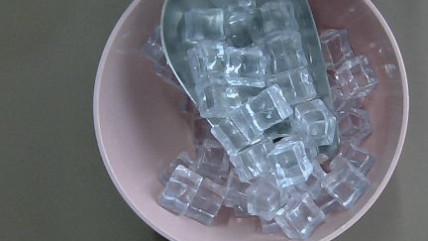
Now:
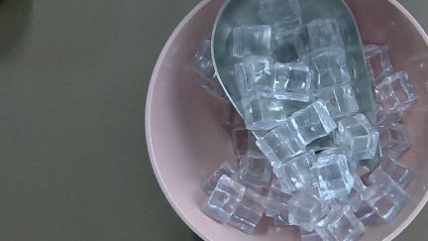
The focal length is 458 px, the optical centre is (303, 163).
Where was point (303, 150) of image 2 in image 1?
[261, 137]
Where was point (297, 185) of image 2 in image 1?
[255, 174]
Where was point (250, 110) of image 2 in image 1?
[204, 97]
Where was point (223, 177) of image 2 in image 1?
[179, 167]
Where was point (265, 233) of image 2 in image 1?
[225, 224]
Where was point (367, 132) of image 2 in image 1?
[324, 117]
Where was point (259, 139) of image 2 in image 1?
[214, 127]
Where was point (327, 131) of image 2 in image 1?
[282, 117]
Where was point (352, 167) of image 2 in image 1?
[311, 154]
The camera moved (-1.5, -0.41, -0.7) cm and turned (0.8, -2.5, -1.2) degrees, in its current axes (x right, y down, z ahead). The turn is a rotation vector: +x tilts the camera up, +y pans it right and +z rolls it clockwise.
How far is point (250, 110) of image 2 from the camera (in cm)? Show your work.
Same point in image 1: (204, 97)
Lens distortion: small
With the camera's turn undone = (204, 97) rotated by (-0.8, 2.5, 1.2) degrees = (226, 102)
Parallax in x = 226 − 250 = -24 px
Pixels from centre = 226 − 303 = -77 px
Depth = (focal length × move right − pixels from centre × move ahead) / parallax = (458 × (-1.5) − (-77) × (-0.7)) / (-24) = (-687 − 53.9) / (-24) = -740.9 / (-24) = 30.9 cm
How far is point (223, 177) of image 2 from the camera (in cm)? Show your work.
Same point in image 1: (179, 167)
Lens distortion: small
With the camera's turn undone = (179, 167) rotated by (-0.8, 2.5, 1.2) degrees = (200, 171)
Parallax in x = 200 − 223 = -23 px
Pixels from centre = 200 − 303 = -103 px
Depth = (focal length × move right − pixels from centre × move ahead) / parallax = (458 × (-1.5) − (-103) × (-0.7)) / (-23) = (-687 − 72.1) / (-23) = -759.1 / (-23) = 33.0 cm
